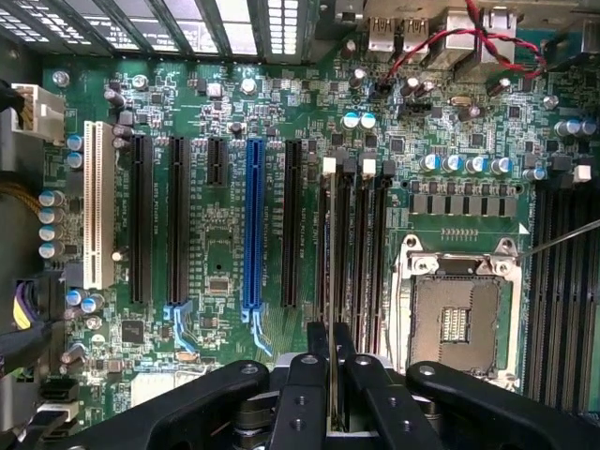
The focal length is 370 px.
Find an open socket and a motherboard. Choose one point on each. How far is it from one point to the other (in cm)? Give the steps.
Open socket: pixel (455, 319), depth: about 21.1 cm
Motherboard: pixel (216, 122), depth: about 20.2 cm
Difference in the image plane: about 17.5 cm
Depth difference = 21.1 - 20.2 = 0.9 cm
Distance = sqrt(difference in the image plane^2 + depth difference^2) = sqrt(17.5^2 + 0.9^2) = 17.5 cm
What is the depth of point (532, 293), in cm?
21.3
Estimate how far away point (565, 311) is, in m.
0.21
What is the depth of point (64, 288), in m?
0.20
